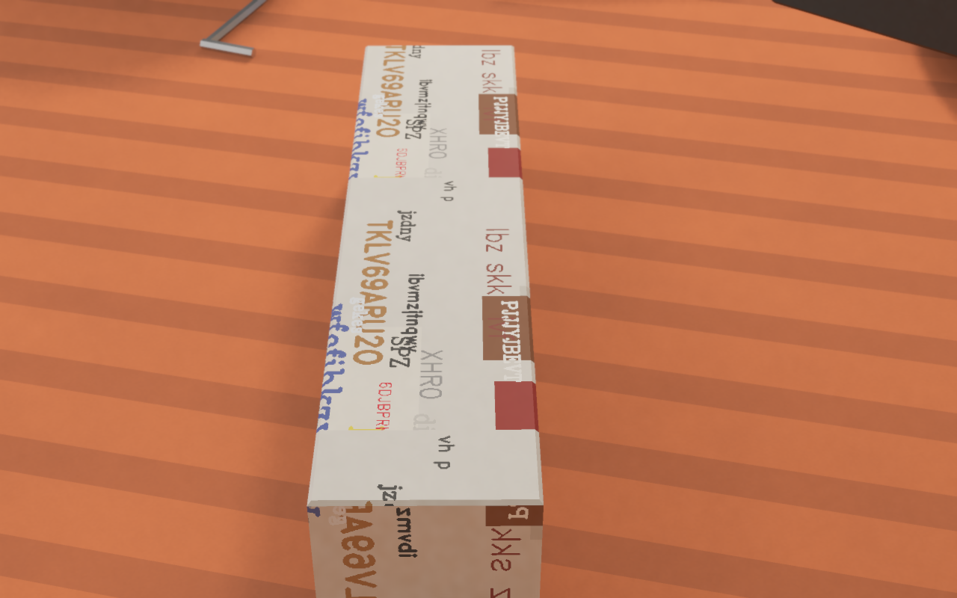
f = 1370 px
How much more depth does the surface at column 183, row 350 have than the box located at column 431, row 343? (in millimetres) Leave out the unit.
57
What distance separates the surface at column 356, row 552 from the camera? (in millimetres) Leave out the unit.
268
i need the depth for the surface at column 489, row 295
(in millimetres) Leave out the unit.
313
